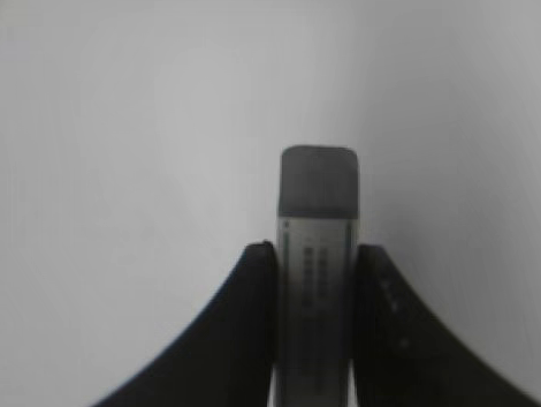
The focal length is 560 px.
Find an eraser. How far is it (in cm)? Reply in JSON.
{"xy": [320, 224], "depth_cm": 10.7}
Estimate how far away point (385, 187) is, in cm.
27.8
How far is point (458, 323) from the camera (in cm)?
27.4
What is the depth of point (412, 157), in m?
0.278
